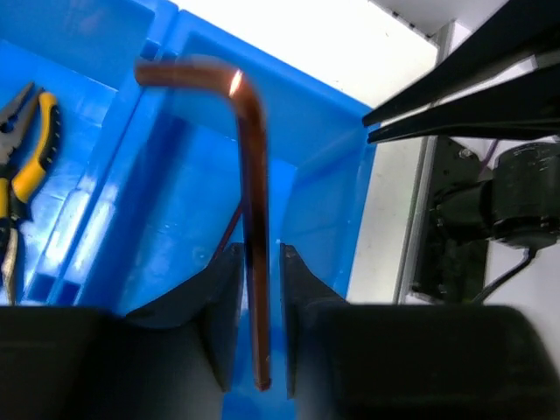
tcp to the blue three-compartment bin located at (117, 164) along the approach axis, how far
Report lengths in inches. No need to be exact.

2 inches forward.

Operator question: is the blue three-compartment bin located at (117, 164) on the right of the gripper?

No

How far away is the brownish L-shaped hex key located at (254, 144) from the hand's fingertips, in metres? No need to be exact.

Around 0.05 metres, I'd say.

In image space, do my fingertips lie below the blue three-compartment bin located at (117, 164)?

Yes.

